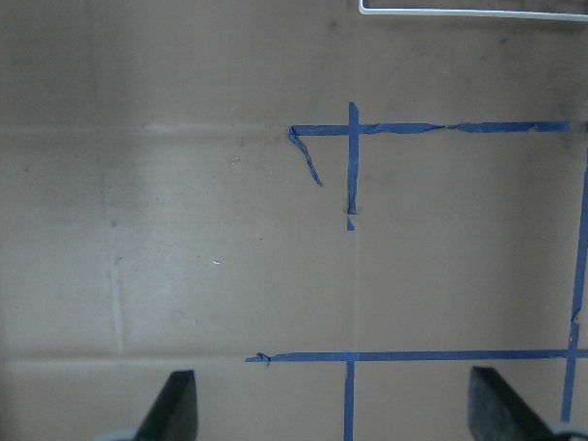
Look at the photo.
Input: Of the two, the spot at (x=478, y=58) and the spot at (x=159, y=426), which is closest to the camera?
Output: Between the spot at (x=478, y=58) and the spot at (x=159, y=426), the one that comes first in depth is the spot at (x=159, y=426).
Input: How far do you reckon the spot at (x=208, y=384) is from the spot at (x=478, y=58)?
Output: The straight-line distance between the spot at (x=208, y=384) and the spot at (x=478, y=58) is 43.8 centimetres.
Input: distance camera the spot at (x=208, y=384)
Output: The camera is separated from the spot at (x=208, y=384) by 49.1 centimetres.
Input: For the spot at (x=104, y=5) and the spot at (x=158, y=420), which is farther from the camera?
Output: As for the spot at (x=104, y=5) and the spot at (x=158, y=420), the farther away is the spot at (x=104, y=5).
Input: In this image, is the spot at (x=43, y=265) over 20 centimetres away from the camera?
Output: Yes.
